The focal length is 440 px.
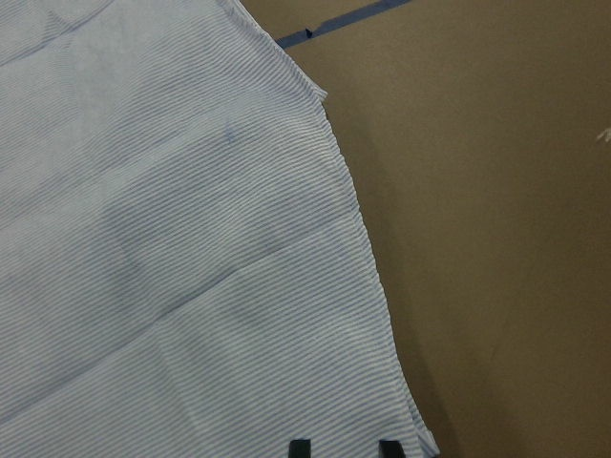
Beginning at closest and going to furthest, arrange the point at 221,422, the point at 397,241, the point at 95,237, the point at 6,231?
the point at 221,422 → the point at 397,241 → the point at 95,237 → the point at 6,231

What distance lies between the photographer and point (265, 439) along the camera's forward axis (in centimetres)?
21.4

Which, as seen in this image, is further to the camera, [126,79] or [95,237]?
[126,79]

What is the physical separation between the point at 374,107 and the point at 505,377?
170 mm

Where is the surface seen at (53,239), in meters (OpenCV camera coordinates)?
(-0.157, 0.008, 0.273)

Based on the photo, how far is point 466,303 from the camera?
0.750ft

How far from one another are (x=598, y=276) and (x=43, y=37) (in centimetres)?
41.5

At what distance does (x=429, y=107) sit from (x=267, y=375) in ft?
0.598

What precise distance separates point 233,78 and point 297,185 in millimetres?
92

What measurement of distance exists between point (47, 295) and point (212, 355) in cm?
11.4

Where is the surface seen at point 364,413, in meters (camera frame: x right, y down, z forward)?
(0.027, 0.087, 0.206)

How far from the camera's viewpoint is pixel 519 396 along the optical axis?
8.28 inches

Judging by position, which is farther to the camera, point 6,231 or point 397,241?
point 6,231

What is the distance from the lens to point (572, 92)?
10.15 inches

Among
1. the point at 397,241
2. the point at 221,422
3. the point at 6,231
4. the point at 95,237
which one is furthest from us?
the point at 6,231

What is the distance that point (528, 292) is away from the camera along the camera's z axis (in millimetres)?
225

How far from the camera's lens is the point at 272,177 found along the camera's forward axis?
0.821 feet

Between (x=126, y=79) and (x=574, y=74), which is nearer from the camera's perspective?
(x=574, y=74)

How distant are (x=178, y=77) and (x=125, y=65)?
0.162 ft

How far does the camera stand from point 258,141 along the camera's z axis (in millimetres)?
261

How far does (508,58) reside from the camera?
0.895 ft

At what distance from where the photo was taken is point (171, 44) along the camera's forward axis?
0.307 metres

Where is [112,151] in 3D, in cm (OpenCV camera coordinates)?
(-12.6, -4.9, 28.6)
